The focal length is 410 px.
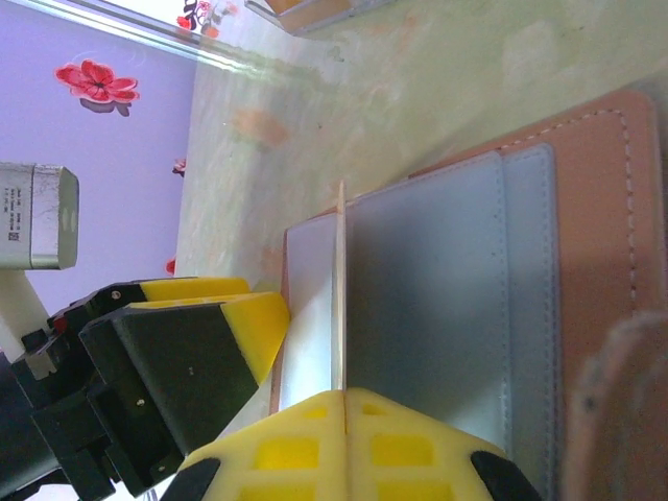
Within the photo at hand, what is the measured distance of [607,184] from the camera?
0.232 ft

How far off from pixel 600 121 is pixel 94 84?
784mm

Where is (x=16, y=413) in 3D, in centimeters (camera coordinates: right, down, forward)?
(-11.8, 6.0, 14.9)

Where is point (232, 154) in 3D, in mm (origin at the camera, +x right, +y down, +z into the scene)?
(-91, -83, 351)

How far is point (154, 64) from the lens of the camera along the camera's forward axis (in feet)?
2.345

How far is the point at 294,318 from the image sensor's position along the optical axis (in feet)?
0.578

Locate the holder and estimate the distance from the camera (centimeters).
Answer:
[605,209], 7.0 centimeters

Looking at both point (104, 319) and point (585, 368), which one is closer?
point (585, 368)

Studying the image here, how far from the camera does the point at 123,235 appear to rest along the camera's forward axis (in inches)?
25.68

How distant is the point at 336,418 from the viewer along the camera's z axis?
0.077 meters

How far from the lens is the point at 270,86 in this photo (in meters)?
0.272

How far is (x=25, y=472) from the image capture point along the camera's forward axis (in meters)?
0.149

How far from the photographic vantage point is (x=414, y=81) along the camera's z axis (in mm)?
129

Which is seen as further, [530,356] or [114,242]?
[114,242]

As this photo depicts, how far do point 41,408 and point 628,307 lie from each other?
0.567ft

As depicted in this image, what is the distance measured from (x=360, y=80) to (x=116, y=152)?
0.635 metres

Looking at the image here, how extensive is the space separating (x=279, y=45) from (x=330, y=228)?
0.567 ft

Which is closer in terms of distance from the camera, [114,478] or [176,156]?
[114,478]

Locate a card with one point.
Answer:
[341,293]
